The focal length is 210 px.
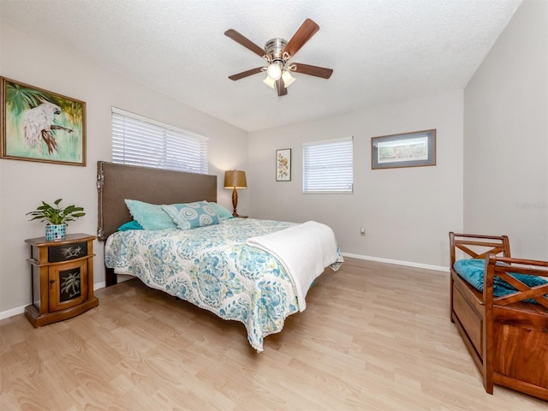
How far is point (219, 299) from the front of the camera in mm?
1544

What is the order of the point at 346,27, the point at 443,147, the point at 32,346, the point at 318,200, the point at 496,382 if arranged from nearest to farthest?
the point at 496,382, the point at 32,346, the point at 346,27, the point at 443,147, the point at 318,200

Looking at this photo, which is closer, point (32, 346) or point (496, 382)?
point (496, 382)

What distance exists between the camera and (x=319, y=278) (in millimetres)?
2797

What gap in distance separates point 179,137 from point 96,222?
1.66m

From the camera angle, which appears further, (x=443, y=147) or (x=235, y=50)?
(x=443, y=147)

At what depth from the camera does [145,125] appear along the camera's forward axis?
294 centimetres

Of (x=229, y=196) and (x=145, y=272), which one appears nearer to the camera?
(x=145, y=272)

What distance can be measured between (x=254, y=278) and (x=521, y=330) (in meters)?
1.41

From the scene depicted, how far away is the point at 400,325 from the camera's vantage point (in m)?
1.77

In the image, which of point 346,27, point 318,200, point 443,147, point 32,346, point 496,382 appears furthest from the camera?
point 318,200

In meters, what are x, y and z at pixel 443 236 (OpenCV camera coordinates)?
(2.40, 0.44, 3.05)

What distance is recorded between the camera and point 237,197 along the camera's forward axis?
4.43 meters

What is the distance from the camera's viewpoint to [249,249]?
157 cm

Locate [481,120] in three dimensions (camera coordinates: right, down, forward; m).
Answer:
(2.29, -0.94, 2.37)

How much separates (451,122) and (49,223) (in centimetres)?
490

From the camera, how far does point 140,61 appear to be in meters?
2.36

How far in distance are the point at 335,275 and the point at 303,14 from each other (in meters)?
2.82

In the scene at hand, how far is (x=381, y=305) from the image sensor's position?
6.91 feet

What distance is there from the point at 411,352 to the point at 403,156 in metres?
2.73

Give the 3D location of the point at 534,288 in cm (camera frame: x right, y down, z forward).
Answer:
(128, 40, 105)

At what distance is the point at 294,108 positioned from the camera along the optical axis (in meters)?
3.54

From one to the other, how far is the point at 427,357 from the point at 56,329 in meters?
2.77
